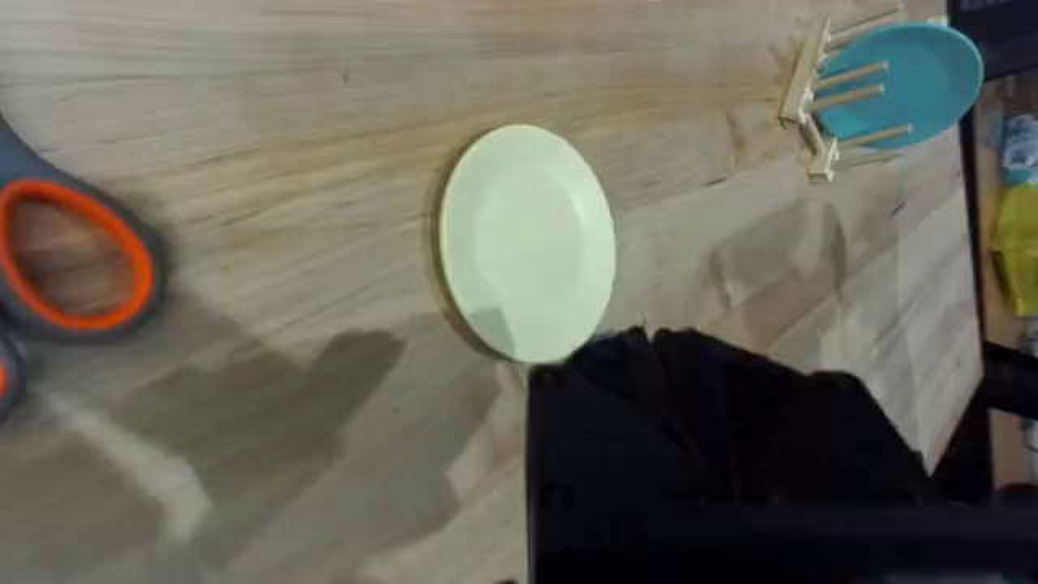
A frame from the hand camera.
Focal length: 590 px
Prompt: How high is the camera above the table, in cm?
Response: 21.2 cm

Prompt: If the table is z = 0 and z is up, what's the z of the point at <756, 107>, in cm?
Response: 0.0 cm

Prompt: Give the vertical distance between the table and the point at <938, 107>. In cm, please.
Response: 9.3 cm

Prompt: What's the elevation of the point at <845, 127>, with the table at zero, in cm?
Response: 2.8 cm

